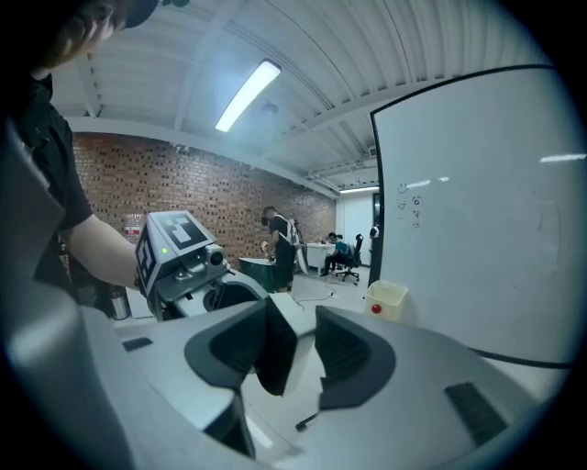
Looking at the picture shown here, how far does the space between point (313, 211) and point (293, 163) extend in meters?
1.472

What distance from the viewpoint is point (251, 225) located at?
2591 mm

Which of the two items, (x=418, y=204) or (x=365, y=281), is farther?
(x=365, y=281)

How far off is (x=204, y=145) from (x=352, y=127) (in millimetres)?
2439

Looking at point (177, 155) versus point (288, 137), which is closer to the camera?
point (177, 155)

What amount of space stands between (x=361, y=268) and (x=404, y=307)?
3.918 metres

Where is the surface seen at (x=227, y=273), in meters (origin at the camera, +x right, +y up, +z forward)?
(-0.092, -0.057, 0.179)

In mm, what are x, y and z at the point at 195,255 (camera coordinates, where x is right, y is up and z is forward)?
(-116, -28, 144)

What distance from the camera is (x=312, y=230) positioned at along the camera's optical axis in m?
3.974

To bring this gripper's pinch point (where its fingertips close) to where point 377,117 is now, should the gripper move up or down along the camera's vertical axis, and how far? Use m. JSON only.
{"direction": "up", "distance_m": 0.556}

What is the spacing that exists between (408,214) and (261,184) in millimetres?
2718

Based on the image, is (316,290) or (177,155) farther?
(316,290)

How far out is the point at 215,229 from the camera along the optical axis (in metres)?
2.101

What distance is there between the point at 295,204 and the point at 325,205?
4.587ft

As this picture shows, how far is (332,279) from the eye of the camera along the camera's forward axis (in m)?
3.157

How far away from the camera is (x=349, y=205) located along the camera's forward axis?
3989 mm

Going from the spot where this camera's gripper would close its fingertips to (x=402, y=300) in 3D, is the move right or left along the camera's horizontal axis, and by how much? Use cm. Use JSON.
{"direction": "right", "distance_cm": 34.0}

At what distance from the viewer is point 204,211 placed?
196.8 cm

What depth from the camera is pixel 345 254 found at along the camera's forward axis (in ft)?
10.466

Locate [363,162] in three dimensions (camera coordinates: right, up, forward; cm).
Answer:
(148.1, 146.0, 256.4)

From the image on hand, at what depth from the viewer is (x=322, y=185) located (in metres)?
4.066

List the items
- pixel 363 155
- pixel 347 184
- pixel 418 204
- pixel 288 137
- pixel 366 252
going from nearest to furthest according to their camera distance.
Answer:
pixel 418 204, pixel 288 137, pixel 363 155, pixel 366 252, pixel 347 184

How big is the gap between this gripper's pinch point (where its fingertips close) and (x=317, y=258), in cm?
363.5

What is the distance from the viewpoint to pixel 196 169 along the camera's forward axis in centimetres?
181.0

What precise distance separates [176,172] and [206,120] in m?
0.882

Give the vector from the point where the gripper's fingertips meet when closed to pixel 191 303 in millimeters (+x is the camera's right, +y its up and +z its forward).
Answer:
(-92, -16, 1)

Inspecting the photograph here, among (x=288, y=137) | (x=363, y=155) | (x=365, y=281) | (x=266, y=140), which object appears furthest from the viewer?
(x=365, y=281)
